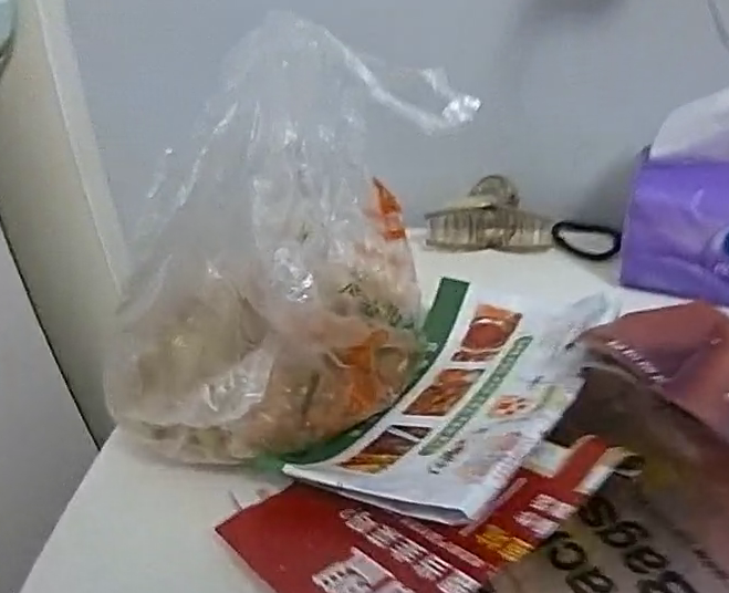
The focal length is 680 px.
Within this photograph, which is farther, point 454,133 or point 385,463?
point 454,133

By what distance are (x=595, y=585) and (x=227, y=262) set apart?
0.579 ft

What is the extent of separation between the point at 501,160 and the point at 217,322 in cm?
25.5

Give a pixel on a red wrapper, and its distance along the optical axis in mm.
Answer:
(370, 574), 209 mm

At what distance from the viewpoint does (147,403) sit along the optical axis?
25.6 centimetres

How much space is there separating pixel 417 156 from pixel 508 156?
0.060 meters

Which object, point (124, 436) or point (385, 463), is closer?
point (385, 463)

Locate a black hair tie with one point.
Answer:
[585, 239]

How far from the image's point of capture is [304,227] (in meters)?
0.265

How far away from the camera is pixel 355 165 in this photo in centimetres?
32.5

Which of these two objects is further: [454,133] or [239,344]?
[454,133]

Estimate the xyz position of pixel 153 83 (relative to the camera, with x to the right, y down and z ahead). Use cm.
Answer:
(-14.9, -15.6, 45.4)

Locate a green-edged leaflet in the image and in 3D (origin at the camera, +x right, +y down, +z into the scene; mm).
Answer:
(458, 419), at (38, 49, 270)

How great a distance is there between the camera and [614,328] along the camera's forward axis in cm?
27.3

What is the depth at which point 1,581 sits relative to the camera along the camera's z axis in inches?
15.68

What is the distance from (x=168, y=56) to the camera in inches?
17.39

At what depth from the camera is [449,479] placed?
222mm

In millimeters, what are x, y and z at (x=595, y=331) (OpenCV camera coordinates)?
(93, 12, 267)

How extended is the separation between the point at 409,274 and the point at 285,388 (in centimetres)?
10.7

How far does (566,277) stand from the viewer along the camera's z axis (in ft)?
1.298
